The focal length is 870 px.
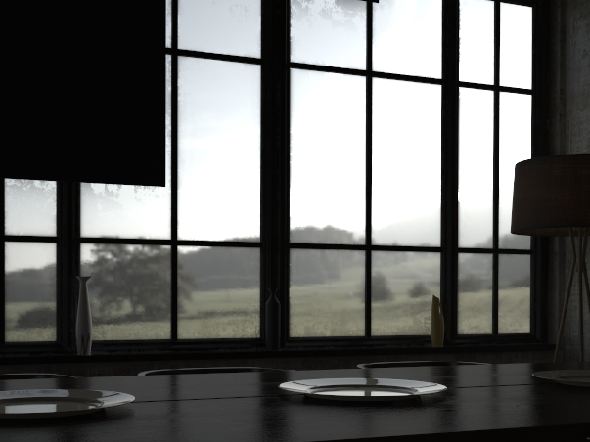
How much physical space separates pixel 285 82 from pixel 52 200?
4.83 feet

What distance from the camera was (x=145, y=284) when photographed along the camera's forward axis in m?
4.65

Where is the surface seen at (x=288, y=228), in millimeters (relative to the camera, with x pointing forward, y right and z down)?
(4984, -40, 44)

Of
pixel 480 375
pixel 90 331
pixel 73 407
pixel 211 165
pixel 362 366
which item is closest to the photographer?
pixel 73 407

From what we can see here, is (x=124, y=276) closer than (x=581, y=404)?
No

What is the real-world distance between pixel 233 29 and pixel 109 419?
3.24 meters

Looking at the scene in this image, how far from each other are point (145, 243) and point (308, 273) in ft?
3.19

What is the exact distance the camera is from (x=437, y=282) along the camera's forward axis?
5.36 meters

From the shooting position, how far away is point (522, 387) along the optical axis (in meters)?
2.90

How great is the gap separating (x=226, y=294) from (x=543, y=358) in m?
2.14

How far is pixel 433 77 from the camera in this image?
5454mm

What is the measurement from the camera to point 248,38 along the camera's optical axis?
16.4 feet

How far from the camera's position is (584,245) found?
4.89 m

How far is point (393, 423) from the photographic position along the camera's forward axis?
2066 millimetres

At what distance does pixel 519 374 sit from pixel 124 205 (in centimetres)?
228

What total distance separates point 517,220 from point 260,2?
1.89 m

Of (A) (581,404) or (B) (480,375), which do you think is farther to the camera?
(B) (480,375)

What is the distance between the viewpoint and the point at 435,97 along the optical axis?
215 inches

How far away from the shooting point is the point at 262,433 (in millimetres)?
1909

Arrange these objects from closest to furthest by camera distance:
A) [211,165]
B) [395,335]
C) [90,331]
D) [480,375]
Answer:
[480,375]
[90,331]
[211,165]
[395,335]

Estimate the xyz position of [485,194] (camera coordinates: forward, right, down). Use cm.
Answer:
(554, 121, -17)

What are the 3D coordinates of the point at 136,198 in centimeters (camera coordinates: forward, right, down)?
(467, -85, -12)

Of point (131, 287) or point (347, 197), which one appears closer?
point (131, 287)
